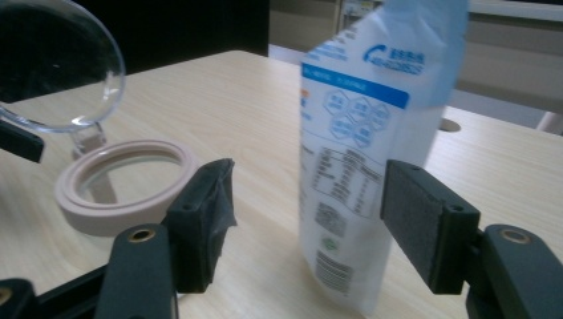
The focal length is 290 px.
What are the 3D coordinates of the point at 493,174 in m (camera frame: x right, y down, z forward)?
(0.246, 0.018, 0.332)

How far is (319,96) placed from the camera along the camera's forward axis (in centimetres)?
15.7

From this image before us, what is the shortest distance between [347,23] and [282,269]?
1609mm

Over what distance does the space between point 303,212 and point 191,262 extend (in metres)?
0.128

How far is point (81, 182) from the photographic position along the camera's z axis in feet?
0.564

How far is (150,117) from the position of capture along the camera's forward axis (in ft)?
1.434

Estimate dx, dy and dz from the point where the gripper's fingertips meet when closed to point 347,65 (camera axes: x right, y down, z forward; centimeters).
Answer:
(2.4, -5.3, 3.0)

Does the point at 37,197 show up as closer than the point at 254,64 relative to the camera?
Yes

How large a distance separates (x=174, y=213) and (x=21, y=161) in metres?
0.392

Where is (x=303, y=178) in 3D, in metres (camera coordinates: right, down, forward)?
(0.014, 0.012, 0.182)

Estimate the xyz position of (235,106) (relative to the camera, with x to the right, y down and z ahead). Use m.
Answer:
(-0.074, -0.085, 0.470)

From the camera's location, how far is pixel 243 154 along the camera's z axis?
14.15 inches

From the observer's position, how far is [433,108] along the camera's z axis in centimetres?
12.7

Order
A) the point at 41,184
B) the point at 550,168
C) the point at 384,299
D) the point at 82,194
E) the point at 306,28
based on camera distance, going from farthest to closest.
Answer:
1. the point at 306,28
2. the point at 550,168
3. the point at 41,184
4. the point at 384,299
5. the point at 82,194

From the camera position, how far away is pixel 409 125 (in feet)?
0.429

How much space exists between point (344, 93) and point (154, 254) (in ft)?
0.394

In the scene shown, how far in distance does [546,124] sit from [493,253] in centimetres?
161.6

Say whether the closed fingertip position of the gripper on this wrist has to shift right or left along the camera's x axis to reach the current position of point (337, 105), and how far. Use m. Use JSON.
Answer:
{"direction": "right", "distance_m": 0.021}

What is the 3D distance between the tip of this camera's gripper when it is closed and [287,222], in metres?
0.165

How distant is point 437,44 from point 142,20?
1.015 m

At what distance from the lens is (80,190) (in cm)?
16.6

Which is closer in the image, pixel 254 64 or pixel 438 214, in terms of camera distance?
pixel 438 214

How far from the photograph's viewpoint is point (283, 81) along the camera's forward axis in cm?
56.5

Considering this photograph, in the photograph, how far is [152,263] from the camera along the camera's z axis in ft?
0.185

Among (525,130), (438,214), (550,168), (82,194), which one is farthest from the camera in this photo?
(525,130)

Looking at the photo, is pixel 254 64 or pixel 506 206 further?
pixel 254 64

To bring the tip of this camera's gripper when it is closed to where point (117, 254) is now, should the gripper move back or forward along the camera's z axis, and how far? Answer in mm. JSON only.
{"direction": "back", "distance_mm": 53}
